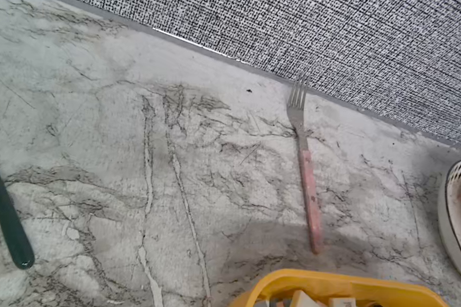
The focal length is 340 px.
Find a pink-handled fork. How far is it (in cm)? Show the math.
Pixel: (296, 96)
Endpoints: (294, 83), (314, 253)
Size in pixels = sqrt((314 - 294)^2 + (253 - 83)^2) = 171 px
Real size ≈ 20.4 cm
Depth = focal length * real size / size in pixels = 340 * 20.4 / 171 = 40.6 cm
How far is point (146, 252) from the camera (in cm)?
30.5
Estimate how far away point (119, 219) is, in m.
0.306
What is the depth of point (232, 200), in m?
0.358
